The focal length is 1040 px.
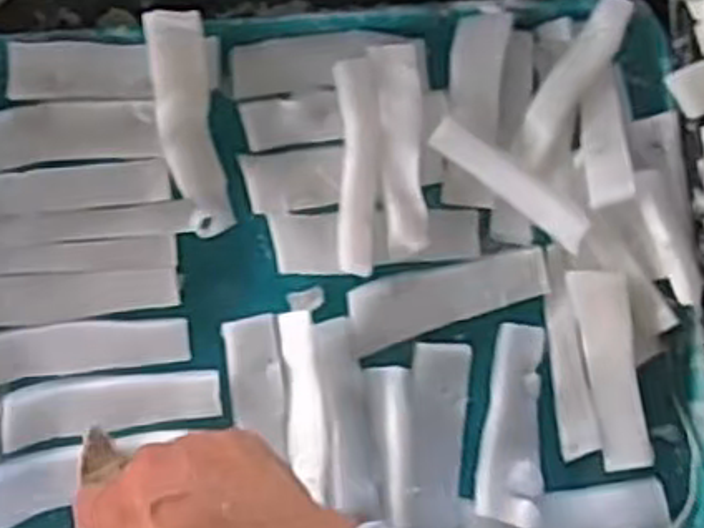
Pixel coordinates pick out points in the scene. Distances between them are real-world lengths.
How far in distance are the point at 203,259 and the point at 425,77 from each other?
6.78 inches

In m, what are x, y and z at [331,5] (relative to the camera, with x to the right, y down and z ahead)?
(-0.013, -0.160, 0.639)

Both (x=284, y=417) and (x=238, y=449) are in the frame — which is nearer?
(x=238, y=449)

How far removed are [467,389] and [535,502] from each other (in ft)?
0.238

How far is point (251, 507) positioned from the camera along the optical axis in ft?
1.477

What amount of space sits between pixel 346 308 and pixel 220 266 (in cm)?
7.8

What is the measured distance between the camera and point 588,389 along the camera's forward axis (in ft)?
2.060

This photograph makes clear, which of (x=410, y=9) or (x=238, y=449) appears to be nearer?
(x=238, y=449)

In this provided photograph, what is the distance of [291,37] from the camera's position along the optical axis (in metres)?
0.625

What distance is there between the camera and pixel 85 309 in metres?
0.603

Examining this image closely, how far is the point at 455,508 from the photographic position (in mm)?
617

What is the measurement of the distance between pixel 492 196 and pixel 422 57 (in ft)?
0.306

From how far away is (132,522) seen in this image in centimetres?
45.8

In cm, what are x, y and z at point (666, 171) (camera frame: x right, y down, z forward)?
(18.1, -5.4, 62.0)

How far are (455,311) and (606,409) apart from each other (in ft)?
0.335

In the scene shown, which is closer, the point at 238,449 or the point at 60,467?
the point at 238,449

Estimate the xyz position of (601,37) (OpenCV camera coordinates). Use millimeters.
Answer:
(146, -133, 617)

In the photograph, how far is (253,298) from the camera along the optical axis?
61.9 centimetres

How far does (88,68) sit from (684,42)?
34.9cm

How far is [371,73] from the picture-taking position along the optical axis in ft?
2.022

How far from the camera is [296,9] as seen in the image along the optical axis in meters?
0.640
